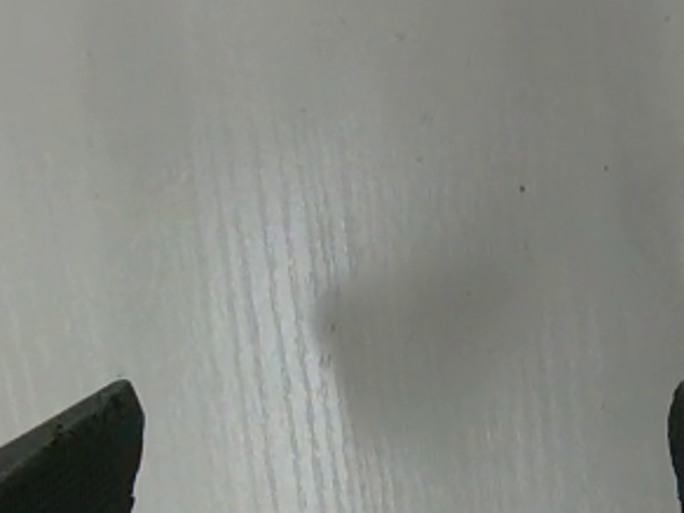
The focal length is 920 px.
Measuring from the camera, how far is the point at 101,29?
0.197 m

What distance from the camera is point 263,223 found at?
0.191 meters

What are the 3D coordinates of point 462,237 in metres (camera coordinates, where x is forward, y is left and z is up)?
(0.179, -0.024, 0.004)

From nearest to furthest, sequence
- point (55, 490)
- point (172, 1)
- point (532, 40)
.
point (55, 490), point (532, 40), point (172, 1)

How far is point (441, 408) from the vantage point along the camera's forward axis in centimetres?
18.4

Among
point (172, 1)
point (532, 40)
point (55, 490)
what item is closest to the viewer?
point (55, 490)

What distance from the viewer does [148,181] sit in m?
0.198

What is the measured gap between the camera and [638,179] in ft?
0.552

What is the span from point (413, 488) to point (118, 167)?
92 millimetres

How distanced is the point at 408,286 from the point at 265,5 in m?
0.063

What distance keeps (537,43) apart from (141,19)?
0.082 meters

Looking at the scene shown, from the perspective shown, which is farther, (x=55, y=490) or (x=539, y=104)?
(x=539, y=104)

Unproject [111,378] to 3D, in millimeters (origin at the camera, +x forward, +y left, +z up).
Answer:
(205, 50, -27)

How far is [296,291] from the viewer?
7.49 inches

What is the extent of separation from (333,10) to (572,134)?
5.3 cm

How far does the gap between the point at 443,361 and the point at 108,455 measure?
0.073 m

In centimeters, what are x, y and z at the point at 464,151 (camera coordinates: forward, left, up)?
(17.7, -2.4, 2.0)

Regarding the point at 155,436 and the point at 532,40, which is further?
the point at 155,436

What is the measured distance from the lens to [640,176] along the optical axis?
16.8cm

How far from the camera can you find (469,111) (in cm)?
17.6

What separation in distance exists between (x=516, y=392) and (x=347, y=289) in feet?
0.130

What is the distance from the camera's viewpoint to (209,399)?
199 mm

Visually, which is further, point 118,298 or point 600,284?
point 118,298
